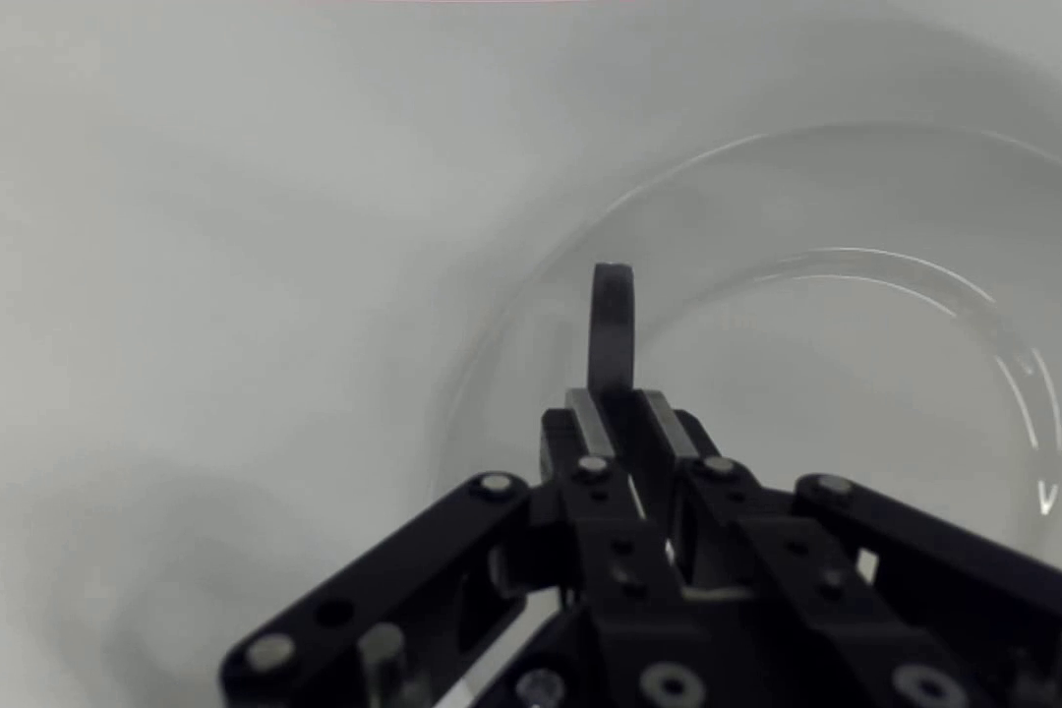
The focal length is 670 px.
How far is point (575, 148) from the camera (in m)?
0.21
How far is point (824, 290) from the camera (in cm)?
21.7
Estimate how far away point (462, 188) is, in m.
0.21
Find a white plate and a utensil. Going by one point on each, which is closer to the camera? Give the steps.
White plate: at (848, 393), depth ≈ 22.7 cm
Utensil: at (612, 324), depth ≈ 17.1 cm
Depths: 17.1 < 22.7
Answer: utensil
